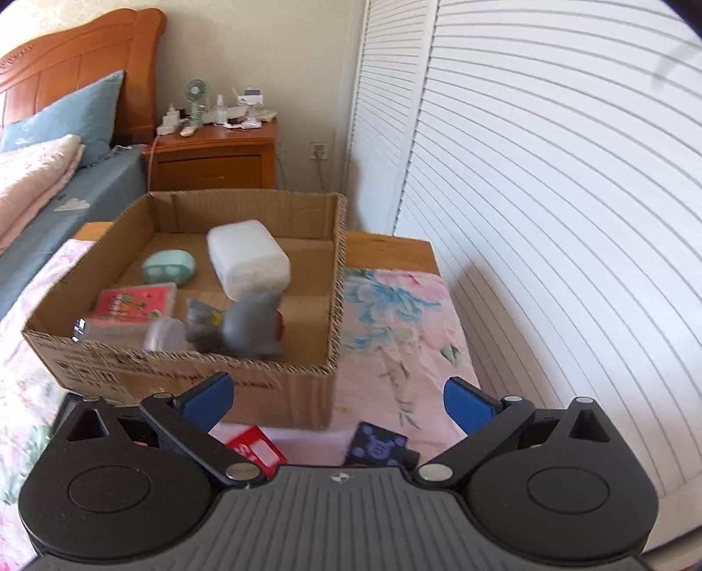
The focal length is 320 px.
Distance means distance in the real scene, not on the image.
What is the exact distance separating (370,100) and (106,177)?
93.4 centimetres

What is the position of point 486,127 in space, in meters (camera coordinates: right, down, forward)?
(0.217, -0.258, 0.399)

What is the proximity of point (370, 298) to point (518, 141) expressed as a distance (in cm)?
28.5

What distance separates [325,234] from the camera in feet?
1.286

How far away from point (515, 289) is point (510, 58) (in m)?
0.324

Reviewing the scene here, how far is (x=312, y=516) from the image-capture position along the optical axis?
0.142 ft

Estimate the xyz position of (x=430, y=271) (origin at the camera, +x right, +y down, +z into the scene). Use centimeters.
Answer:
(11.3, -3.7, 39.7)

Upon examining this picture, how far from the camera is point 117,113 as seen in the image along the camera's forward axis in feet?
2.965

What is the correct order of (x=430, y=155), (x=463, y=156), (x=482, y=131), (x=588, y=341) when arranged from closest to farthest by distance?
(x=588, y=341)
(x=482, y=131)
(x=463, y=156)
(x=430, y=155)

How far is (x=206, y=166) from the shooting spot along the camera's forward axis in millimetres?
998

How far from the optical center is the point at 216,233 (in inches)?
12.26

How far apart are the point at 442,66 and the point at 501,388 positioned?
1.873 feet

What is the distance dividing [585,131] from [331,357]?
1.093 ft

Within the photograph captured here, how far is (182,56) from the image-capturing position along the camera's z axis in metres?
0.965

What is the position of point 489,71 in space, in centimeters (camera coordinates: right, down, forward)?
(22.1, -33.9, 35.7)

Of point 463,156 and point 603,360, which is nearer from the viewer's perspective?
point 603,360

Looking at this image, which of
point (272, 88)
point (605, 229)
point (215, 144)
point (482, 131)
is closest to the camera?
point (605, 229)

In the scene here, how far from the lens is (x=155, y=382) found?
7.33 inches

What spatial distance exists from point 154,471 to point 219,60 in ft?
4.960

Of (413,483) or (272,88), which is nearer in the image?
(413,483)

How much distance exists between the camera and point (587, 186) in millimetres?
246

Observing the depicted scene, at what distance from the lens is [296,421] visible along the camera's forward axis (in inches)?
8.30

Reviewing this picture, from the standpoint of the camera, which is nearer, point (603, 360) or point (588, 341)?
point (603, 360)
